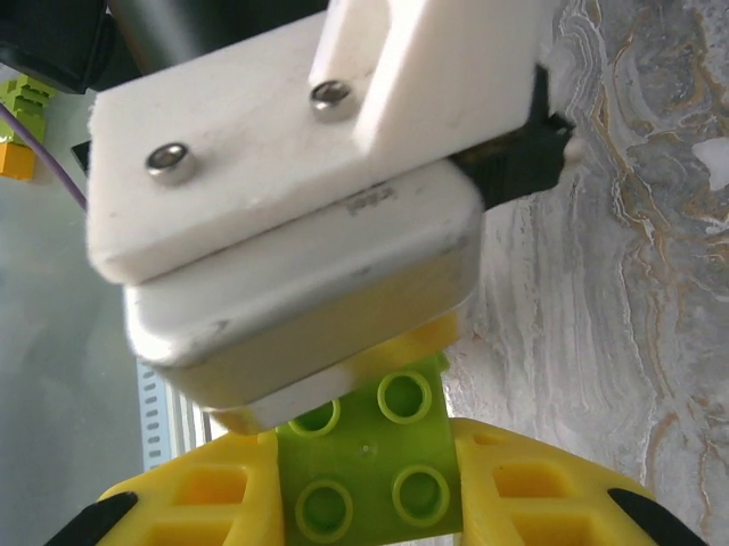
* **camera-to-white housing at [285, 171] distance (mm):** 47
* **the point at [285, 428] distance to camera (mm):** 82
* **camera-to-point at [391, 347] distance (mm):** 58
